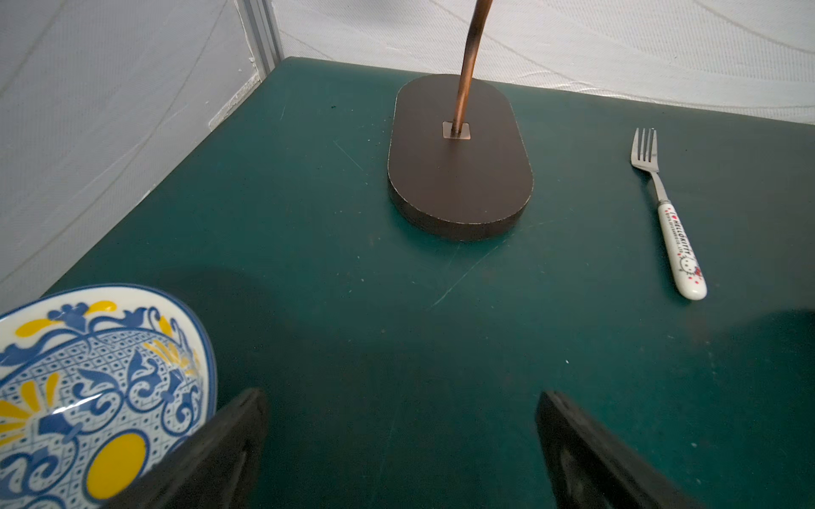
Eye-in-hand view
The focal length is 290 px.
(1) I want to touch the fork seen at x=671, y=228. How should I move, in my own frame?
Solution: right: 20.9 cm, up: 0.1 cm, forward: 14.3 cm
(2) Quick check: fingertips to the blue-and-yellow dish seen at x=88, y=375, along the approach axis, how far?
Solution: 3.5 cm
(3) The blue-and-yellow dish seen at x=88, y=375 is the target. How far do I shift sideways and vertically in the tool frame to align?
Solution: left: 15.4 cm, down: 2.6 cm
